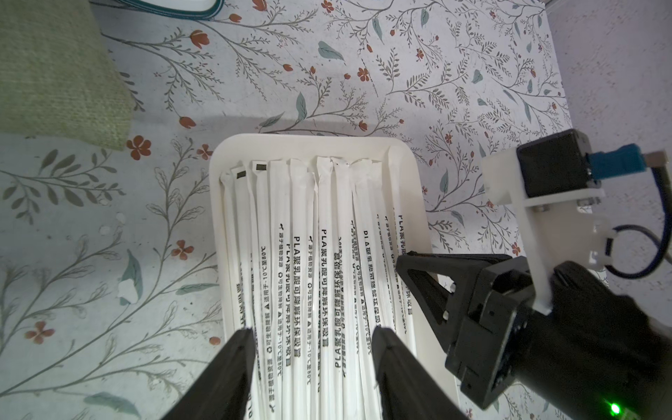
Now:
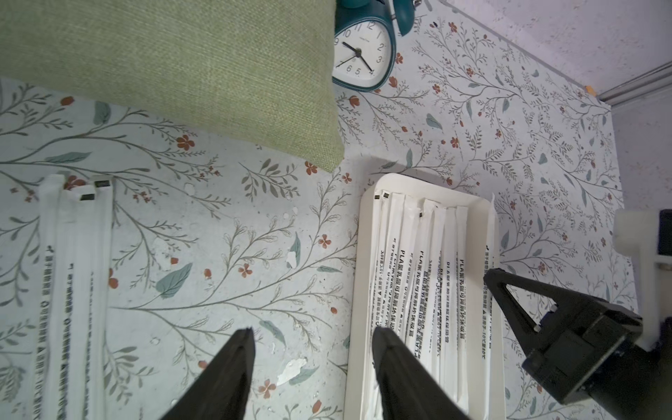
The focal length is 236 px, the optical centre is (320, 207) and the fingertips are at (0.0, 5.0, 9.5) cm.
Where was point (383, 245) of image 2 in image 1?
[265, 237]
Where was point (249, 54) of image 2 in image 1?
out of view
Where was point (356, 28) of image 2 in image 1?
out of view
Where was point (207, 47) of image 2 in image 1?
out of view
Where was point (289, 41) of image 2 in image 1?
out of view
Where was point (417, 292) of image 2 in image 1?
[325, 286]
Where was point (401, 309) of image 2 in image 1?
[307, 315]
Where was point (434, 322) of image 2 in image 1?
[358, 313]
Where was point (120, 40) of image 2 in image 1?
out of view
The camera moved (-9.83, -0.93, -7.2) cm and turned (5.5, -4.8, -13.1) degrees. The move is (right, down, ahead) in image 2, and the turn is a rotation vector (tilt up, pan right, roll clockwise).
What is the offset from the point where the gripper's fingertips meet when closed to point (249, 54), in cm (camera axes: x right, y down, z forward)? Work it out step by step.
Match in image 1: out of view, so can't triangulate
Depth by eye ≈ 14.5 cm
Right of the camera ≈ -4.4 cm
Down from the camera ≈ -8.8 cm
From the fingertips = (right, down, depth) − fingertips = (-4.4, -8.8, 14.5) − (0.0, 5.0, 9.5) = (-4.4, -13.8, 5.0) cm
Is that point where the fingertips would close? no
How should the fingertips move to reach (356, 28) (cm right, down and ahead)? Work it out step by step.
Match in image 1: out of view, so can't triangulate
Depth by eye ≈ 23.3 cm
Right of the camera ≈ 3.7 cm
Down from the camera ≈ -16.7 cm
From the fingertips = (right, down, depth) − fingertips = (3.7, -16.7, 23.3) − (0.0, 5.0, 9.5) = (3.7, -21.7, 13.8) cm
Is that point where the fingertips would close? no
